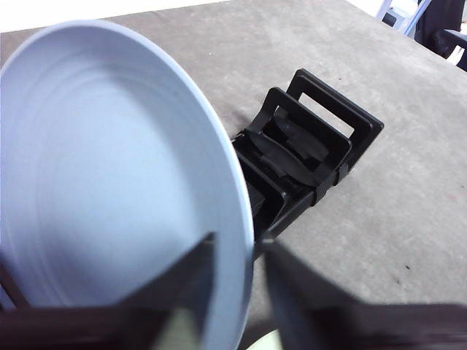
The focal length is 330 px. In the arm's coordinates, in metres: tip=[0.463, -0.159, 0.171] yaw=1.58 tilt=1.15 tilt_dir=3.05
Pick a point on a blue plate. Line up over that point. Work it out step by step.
Blue plate: at (109, 176)
Where the gripper would land: (239, 242)
Error right in the image ≈ -0.067 m
Error up in the image ≈ 0.059 m
Image right, in the arm's axes = (cos(yaw), sin(yaw)) = (cos(1.58), sin(1.58)) = (-0.009, 1.000)
Image up, in the arm's axes = (-sin(yaw), cos(yaw)) = (-1.000, -0.009)
Move = error right × image right + error up × image up = -0.067 × (-0.009, 1.000) + 0.059 × (-1.000, -0.009) = (-0.058, -0.068) m
Goal = tip + move = (0.463, -0.159) + (-0.058, -0.068) = (0.405, -0.227) m
Length of the move = √((-0.058)² + (-0.068)²) = 0.089 m
Lined up already (within 0.02 m)? 0.089 ≥ 0.02, so no
